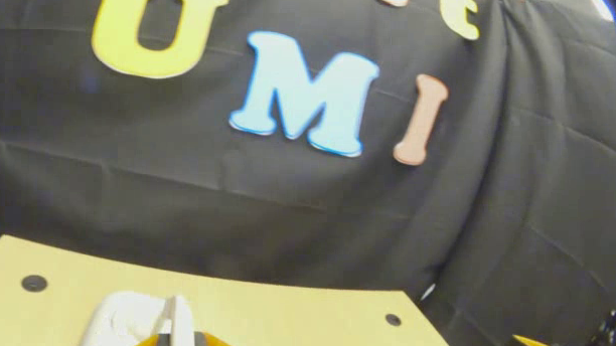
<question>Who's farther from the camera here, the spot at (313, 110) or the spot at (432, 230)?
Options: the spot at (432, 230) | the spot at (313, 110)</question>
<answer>the spot at (432, 230)</answer>
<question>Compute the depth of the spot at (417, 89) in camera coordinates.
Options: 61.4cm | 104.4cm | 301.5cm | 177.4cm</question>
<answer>104.4cm</answer>
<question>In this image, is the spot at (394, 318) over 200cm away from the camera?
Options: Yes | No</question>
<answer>No</answer>
